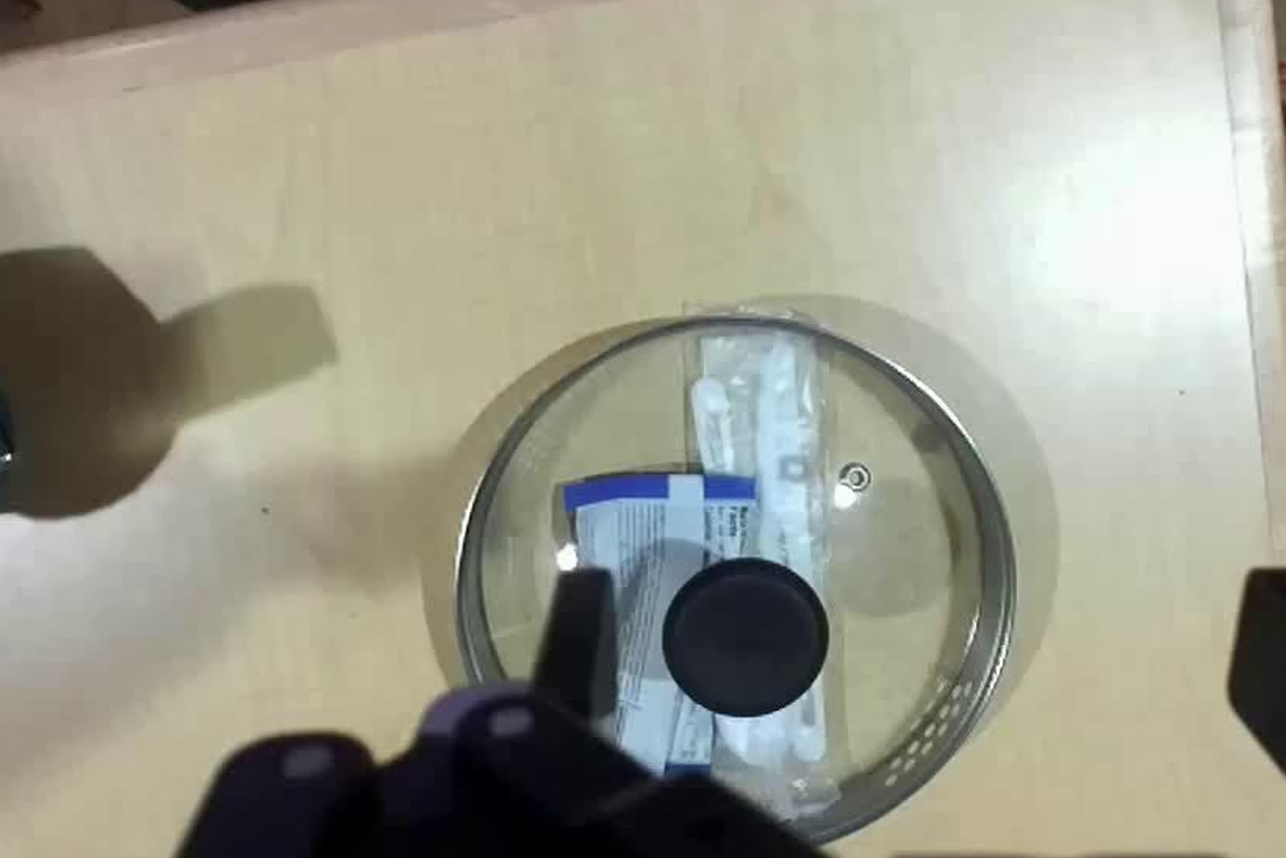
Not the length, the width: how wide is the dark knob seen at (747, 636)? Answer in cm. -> The dark knob seen at (747, 636): about 5.4 cm.
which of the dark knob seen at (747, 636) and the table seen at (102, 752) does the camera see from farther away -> That would be the table.
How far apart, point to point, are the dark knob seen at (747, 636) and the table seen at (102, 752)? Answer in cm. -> The distance is about 27.5 cm.
